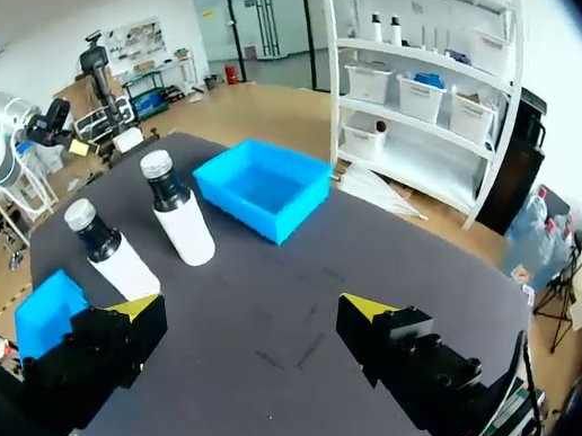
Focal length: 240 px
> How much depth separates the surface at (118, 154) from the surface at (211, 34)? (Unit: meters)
roughly 1.44 m
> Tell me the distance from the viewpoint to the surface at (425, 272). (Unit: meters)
roughly 0.35 m
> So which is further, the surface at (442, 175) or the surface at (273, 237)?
the surface at (442, 175)
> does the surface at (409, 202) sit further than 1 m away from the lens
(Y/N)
Y
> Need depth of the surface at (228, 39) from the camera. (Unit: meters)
roughly 3.39 m
